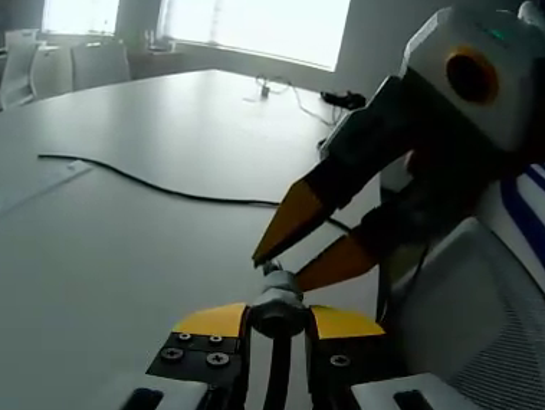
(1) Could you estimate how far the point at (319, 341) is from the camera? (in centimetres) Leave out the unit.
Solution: 8.8
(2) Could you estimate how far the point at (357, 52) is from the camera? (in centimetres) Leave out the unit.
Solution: 195.7
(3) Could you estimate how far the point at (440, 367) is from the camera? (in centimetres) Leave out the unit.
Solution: 26.4
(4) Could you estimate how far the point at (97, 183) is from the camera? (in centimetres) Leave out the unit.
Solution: 50.8
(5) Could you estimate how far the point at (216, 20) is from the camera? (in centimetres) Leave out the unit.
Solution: 233.3
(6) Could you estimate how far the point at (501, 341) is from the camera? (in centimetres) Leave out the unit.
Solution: 21.5
